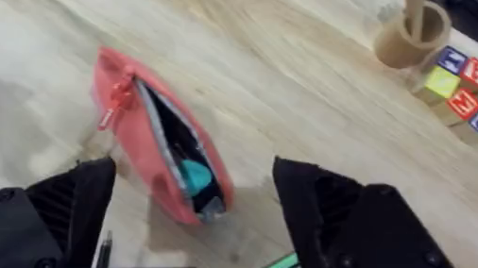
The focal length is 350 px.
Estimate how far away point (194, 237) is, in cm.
41.1
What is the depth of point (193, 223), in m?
0.41
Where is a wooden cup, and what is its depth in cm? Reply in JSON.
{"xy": [415, 34], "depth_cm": 39.1}
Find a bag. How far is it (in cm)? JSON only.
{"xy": [160, 147], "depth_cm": 33.8}
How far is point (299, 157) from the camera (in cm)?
42.2
